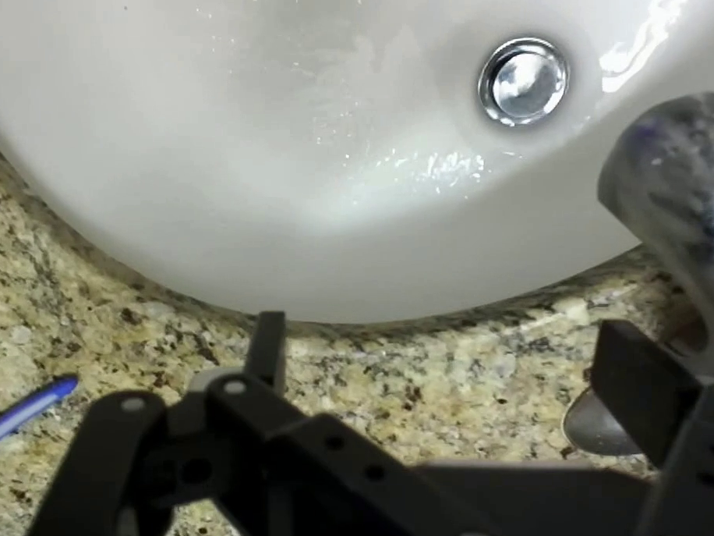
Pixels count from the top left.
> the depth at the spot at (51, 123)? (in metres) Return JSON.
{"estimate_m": 0.238}
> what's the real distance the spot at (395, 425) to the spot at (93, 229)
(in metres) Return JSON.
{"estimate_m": 0.166}
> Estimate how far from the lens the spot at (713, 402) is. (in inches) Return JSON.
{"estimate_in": 4.6}
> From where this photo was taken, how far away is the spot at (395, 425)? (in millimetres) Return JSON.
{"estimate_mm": 271}
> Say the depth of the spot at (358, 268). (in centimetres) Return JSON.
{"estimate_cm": 25.7}
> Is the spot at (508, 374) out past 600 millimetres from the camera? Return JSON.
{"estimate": false}
